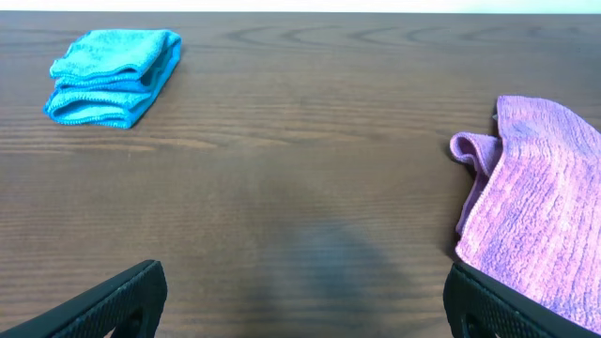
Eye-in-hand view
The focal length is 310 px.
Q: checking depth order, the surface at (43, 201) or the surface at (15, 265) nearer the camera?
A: Comparing the surface at (43, 201) and the surface at (15, 265), the smaller distance from the camera belongs to the surface at (15, 265).
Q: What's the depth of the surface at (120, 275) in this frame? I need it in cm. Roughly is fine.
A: Relative to the camera, the surface at (120, 275) sits at a depth of 8 centimetres.
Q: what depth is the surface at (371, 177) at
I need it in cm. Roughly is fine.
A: The camera is separated from the surface at (371, 177) by 29 centimetres.
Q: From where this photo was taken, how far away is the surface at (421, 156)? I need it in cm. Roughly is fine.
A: The camera is separated from the surface at (421, 156) by 32 centimetres.
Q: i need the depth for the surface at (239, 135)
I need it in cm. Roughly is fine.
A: The distance from the camera to the surface at (239, 135) is 32 centimetres.
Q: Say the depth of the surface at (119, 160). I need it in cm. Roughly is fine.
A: By my estimate, the surface at (119, 160) is 29 centimetres from the camera.
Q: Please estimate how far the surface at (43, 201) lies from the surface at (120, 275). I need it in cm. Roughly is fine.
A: Straight-line distance, the surface at (43, 201) to the surface at (120, 275): 25 centimetres.
